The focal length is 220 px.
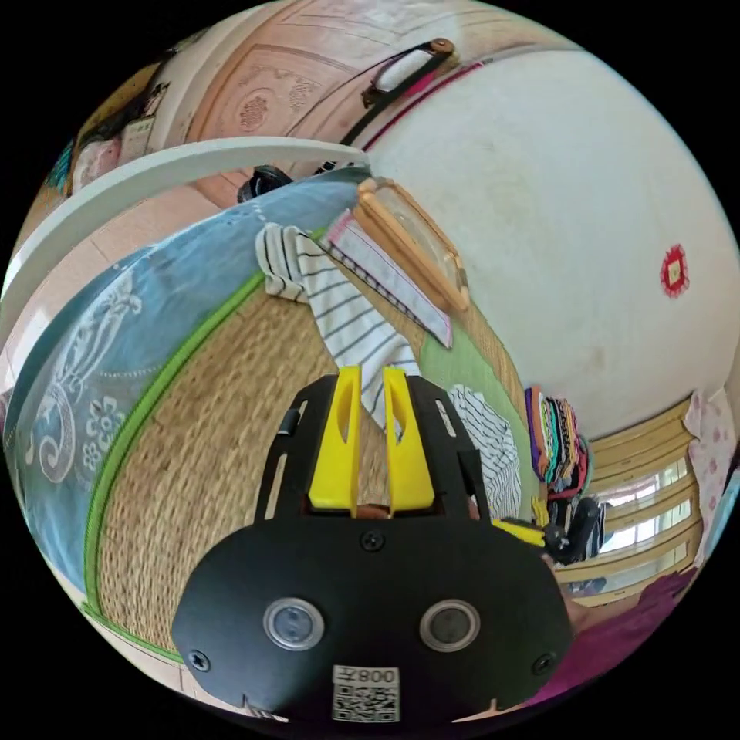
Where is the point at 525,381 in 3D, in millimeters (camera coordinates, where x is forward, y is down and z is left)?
(1190, 67, -1006)

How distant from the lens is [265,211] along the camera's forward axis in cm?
31.4

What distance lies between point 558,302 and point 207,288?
1263mm

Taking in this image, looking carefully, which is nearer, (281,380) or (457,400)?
(281,380)

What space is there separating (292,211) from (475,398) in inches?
25.40

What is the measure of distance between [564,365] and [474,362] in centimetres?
90.8

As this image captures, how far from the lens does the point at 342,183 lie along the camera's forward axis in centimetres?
55.3

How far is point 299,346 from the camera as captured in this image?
27.2 cm

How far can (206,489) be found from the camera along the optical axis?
5.80 inches

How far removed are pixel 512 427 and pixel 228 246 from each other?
107.5cm

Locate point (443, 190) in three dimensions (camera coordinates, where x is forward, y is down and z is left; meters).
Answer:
(0.654, -0.702, -0.282)

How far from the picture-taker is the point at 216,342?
203 millimetres

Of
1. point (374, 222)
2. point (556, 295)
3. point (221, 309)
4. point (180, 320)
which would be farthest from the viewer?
point (556, 295)

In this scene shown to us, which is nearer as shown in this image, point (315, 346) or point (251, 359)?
point (251, 359)

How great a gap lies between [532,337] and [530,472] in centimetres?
72.5

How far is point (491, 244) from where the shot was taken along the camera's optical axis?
0.74m

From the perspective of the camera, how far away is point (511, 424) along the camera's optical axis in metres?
0.80

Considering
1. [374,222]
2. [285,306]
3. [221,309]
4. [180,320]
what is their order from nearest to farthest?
1. [180,320]
2. [221,309]
3. [285,306]
4. [374,222]

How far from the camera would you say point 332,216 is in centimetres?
44.3

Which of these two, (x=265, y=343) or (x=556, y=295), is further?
(x=556, y=295)

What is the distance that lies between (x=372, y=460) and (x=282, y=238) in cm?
35.8

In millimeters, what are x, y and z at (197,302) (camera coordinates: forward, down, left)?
(198, -79, 198)

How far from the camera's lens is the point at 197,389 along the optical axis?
0.575 feet
